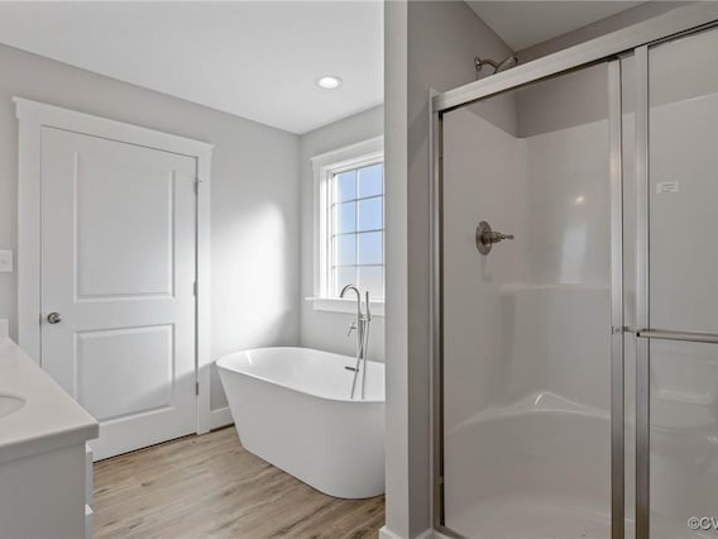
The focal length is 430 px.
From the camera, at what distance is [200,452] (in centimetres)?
279

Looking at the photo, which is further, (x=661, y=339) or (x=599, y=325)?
(x=599, y=325)

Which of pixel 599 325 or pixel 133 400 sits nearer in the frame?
pixel 599 325

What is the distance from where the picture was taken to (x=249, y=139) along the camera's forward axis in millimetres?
3442

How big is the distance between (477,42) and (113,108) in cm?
225

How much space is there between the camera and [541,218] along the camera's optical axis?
2.12 m

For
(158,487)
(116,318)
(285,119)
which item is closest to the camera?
(158,487)

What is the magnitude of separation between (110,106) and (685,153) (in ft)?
9.93

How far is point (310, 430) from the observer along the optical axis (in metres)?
2.27

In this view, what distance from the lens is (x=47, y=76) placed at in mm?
2495

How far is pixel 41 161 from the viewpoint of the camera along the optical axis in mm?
2470

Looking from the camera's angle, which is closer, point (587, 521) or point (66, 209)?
point (587, 521)

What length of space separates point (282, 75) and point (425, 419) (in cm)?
219

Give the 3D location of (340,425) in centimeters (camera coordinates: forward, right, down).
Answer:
(215, -9, 79)

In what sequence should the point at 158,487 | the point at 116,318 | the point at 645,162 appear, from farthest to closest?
the point at 116,318 → the point at 158,487 → the point at 645,162

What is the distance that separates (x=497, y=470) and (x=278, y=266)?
235 cm

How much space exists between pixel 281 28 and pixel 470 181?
1258mm

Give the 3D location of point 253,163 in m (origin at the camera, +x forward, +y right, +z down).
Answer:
(3.47, -0.86, -0.86)

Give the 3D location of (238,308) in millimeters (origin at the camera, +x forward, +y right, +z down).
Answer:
(3384, -955, 305)

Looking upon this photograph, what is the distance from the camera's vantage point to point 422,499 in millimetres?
1749

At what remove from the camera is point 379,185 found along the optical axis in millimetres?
3274

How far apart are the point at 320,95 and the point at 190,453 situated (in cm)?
255

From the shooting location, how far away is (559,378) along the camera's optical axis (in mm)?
2089
